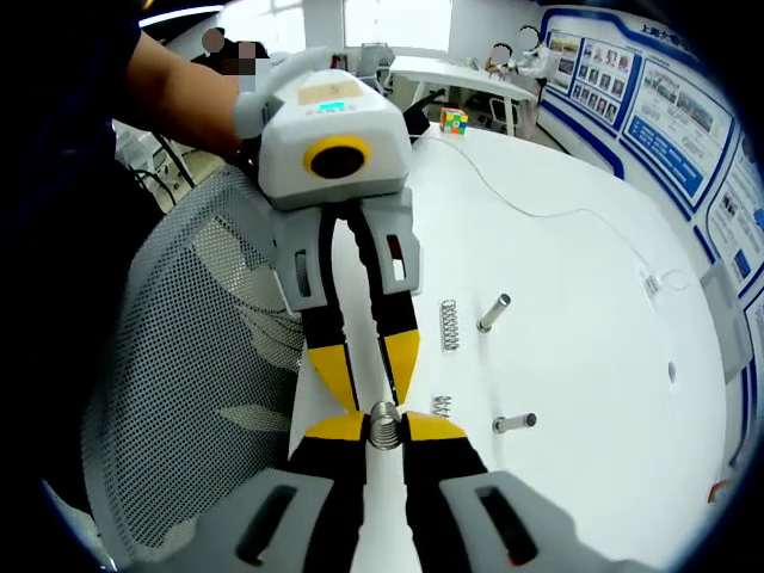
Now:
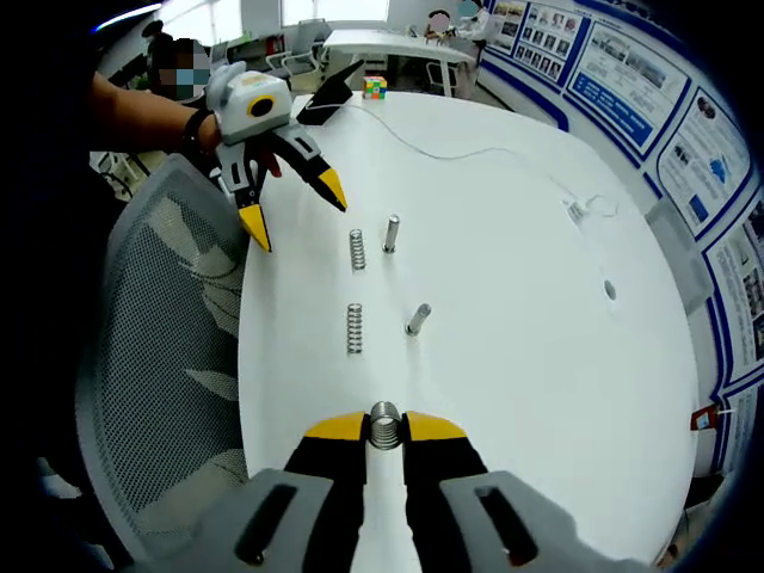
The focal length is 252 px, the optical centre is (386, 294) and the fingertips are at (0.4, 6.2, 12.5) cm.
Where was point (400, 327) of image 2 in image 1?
[488, 421]
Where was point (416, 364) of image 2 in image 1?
[498, 456]
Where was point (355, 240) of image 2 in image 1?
[446, 312]
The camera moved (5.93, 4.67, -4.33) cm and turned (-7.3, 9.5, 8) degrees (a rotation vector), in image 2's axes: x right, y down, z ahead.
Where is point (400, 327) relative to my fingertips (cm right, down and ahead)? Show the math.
Match in image 1: (488, 421)
Lens distortion: too large to triangulate
Estimated depth ≈ 27.1 cm
Right of the camera = (x - centre x) × depth / focal length = (400 - 386) × 27.1 / 252 = 1.5 cm
Down from the camera = (y - centre y) × depth / focal length = (327 - 294) × 27.1 / 252 = 3.5 cm
Offset = (right, down, depth) - fingertips = (1.5, 3.5, 27.1) - (0.4, 6.2, 12.5) = (1.1, -2.7, 14.6) cm
Between the fingers? no
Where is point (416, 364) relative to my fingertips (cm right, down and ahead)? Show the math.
Match in image 1: (498, 456)
Lens distortion: too large to triangulate
Estimated depth ≈ 25.6 cm
Right of the camera ≈ 3.1 cm
Down from the camera ≈ 7.4 cm
Offset = (right, down, depth) - fingertips = (3.1, 7.4, 25.6) - (0.4, 6.2, 12.5) = (2.7, 1.2, 13.1) cm
Between the fingers? no
